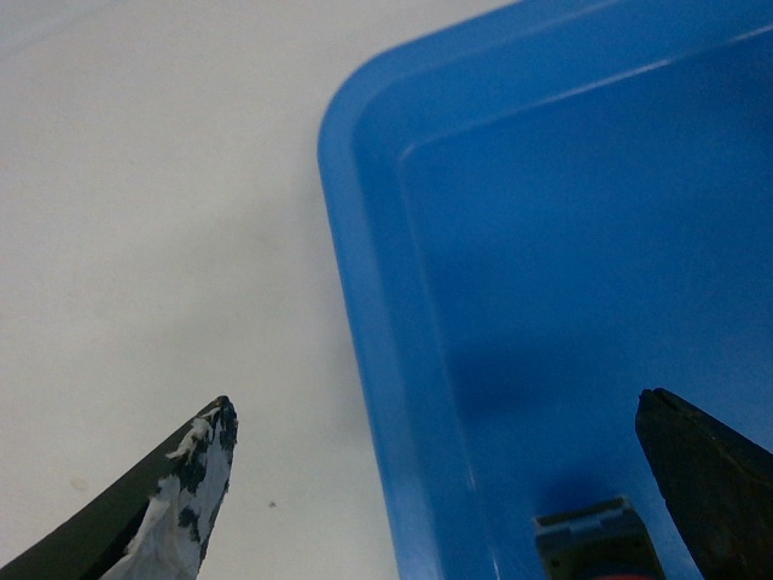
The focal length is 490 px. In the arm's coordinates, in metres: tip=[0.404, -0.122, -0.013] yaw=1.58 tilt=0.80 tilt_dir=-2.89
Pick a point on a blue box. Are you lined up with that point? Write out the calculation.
Blue box: at (546, 169)
Where the gripper would land if it went straight down: (476, 414)
Offset right in the picture ≈ 0.033 m
Offset up in the picture ≈ 0.090 m
Picture right, in the arm's axes = (cos(yaw), sin(yaw)) = (cos(1.58), sin(1.58)) = (-0.009, 1.000)
Picture up, in the arm's axes = (-sin(yaw), cos(yaw)) = (-1.000, -0.009)
Move = offset right × picture right + offset up × picture up = 0.033 × (-0.009, 1.000) + 0.090 × (-1.000, -0.009) = (-0.090, 0.032) m
Goal = tip + move = (0.404, -0.122) + (-0.090, 0.032) = (0.314, -0.090) m
Length of the move = √((-0.090)² + 0.032²) = 0.096 m
Lined up (within 0.02 m)? 0.096 ≥ 0.02, so no
